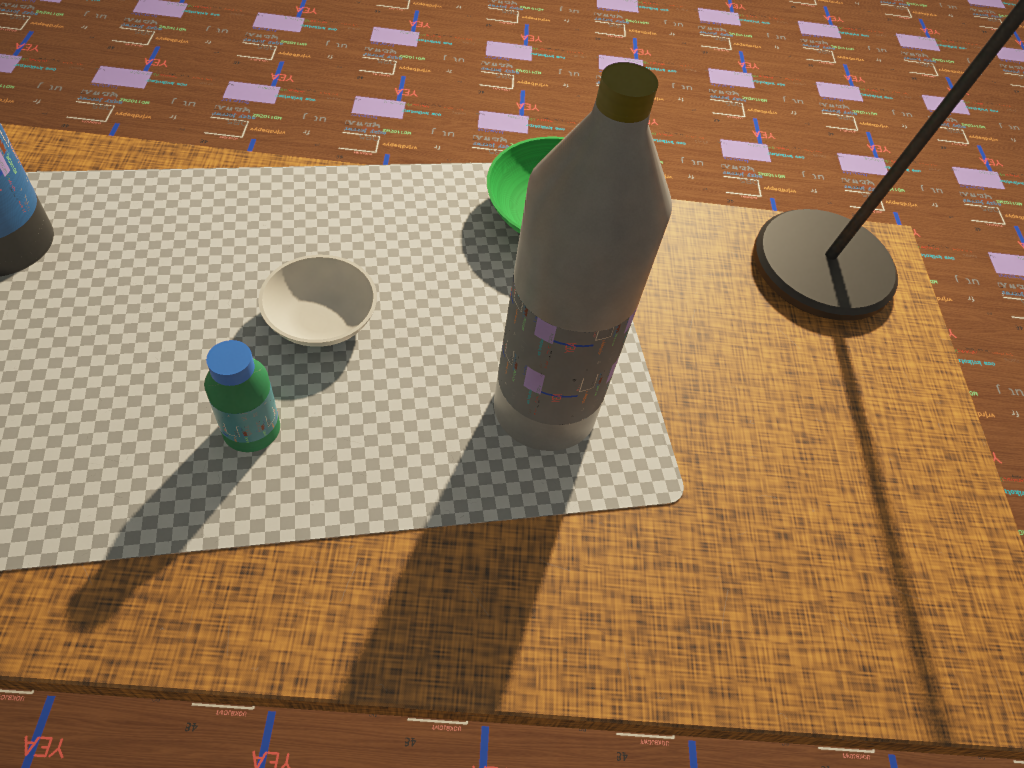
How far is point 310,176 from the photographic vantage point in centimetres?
78.9

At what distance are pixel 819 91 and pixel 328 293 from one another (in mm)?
1978

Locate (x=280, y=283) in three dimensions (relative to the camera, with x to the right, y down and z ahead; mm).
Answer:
(-201, -87, 682)

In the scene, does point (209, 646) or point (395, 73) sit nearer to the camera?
point (209, 646)

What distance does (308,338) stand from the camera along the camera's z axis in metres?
0.668

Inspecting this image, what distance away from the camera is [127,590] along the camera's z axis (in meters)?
0.540

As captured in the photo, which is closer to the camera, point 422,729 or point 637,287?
point 637,287

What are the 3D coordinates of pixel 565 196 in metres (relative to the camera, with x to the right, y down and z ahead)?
(0.030, -0.105, 0.441)

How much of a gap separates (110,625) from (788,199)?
180.6cm

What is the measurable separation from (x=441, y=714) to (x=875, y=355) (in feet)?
1.657

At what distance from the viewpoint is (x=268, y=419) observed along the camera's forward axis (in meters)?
0.590

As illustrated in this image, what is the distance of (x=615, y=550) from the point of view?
0.595 m

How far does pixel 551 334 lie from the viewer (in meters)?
0.518

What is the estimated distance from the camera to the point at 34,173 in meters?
0.751

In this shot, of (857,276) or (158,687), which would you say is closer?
(158,687)

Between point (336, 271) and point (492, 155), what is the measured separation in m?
1.298

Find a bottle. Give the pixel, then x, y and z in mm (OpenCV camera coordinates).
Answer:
[582, 265], at (41, -69, 460)

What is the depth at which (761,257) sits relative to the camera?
0.772 meters
